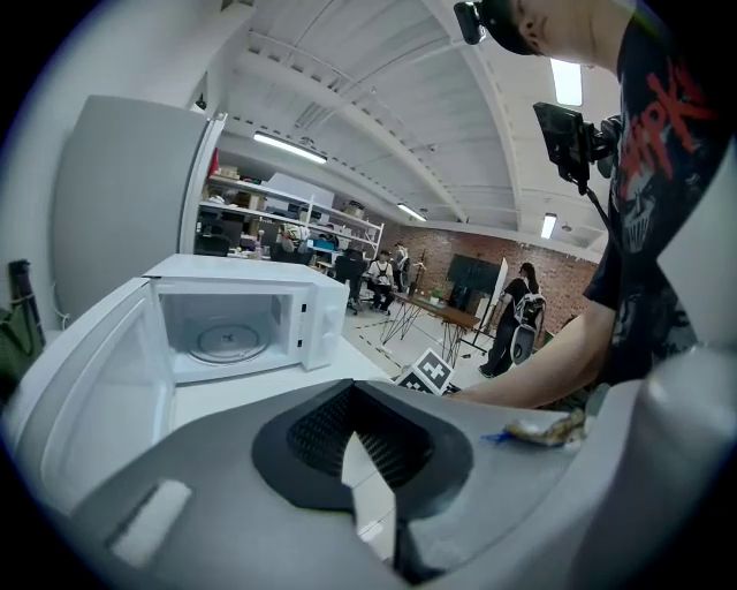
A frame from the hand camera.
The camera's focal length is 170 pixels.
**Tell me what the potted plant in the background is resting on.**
The potted plant is on a wooden table.

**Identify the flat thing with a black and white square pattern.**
A printed fiducial marker

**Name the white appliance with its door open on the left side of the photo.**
It is a microwave oven.

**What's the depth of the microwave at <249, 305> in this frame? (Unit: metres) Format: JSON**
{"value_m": 0.50}

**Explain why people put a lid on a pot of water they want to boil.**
A lid traps heat and steam, so the water boils sooner.

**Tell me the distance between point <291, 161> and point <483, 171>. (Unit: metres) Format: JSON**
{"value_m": 3.49}

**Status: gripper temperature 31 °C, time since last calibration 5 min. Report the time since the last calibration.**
The last calibration was 5 min ago.

